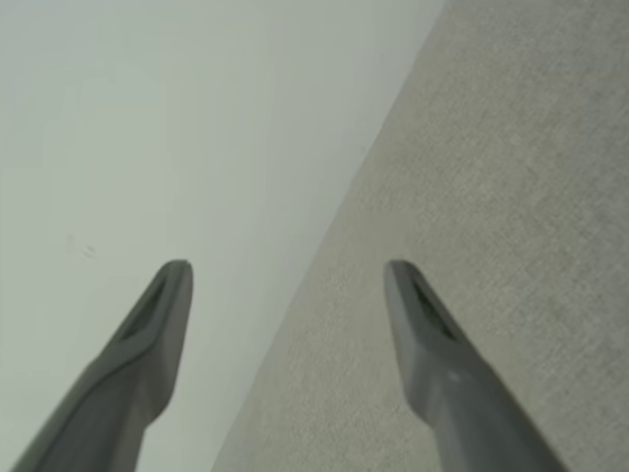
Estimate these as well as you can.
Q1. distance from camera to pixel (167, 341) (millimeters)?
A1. 87 mm

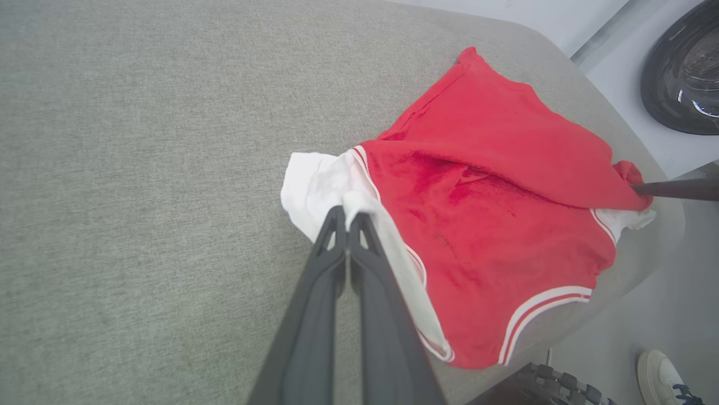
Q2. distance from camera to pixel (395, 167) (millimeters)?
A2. 237 mm

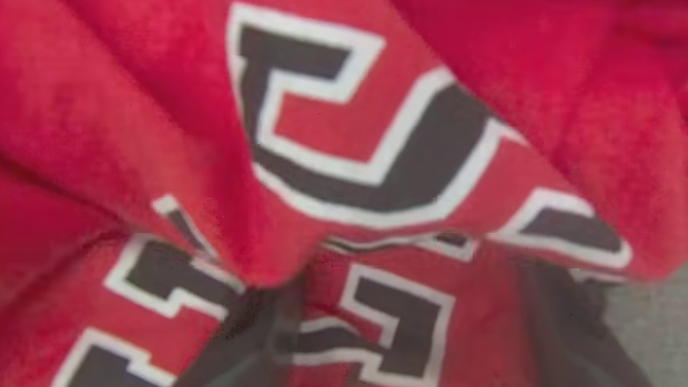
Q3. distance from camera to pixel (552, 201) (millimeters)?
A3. 68 mm

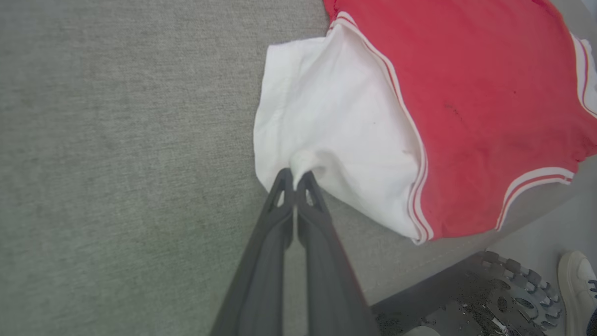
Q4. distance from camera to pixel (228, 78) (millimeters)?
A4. 142 mm

